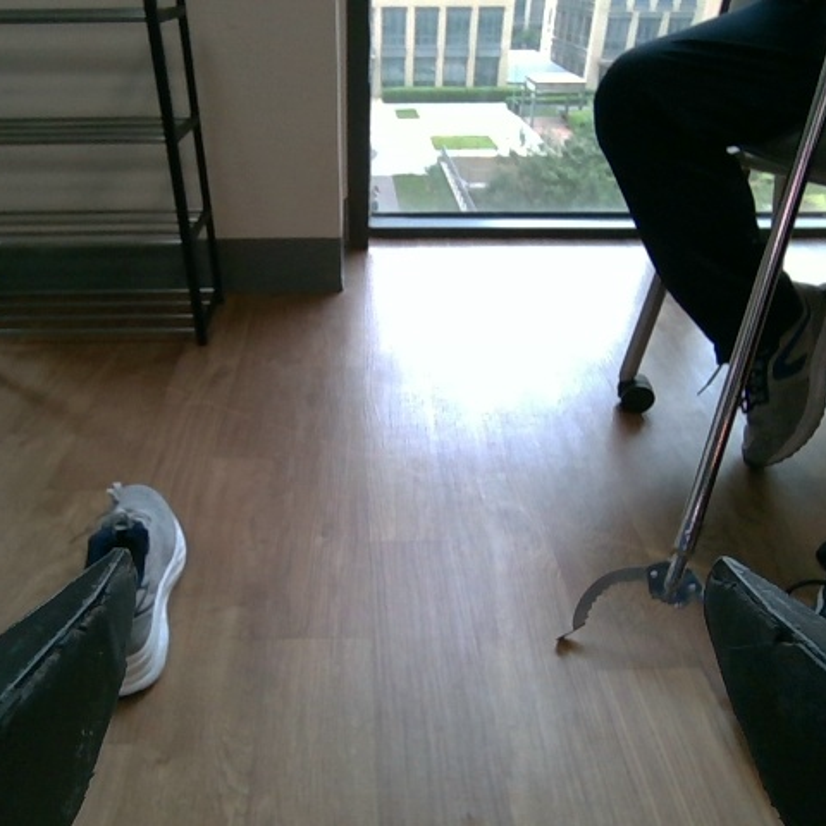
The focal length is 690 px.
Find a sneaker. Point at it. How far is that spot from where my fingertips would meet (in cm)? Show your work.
Where the fingertips would meet: pixel (419, 575), depth ≈ 10.0 cm
Sneaker: pixel (787, 382), depth ≈ 91.0 cm
Forward = object depth − fingertip depth = 91.0 − 10.0 = 81.0 cm
Right of the fingertips ≈ 55.7 cm
Down from the fingertips ≈ -7.4 cm
Distance = √(forward² + right² + down²) = √(81.0² + 55.7² + (-7.4)²) = 98.6 cm
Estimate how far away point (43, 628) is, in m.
0.079
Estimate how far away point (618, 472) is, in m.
0.966
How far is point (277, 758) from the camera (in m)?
0.617
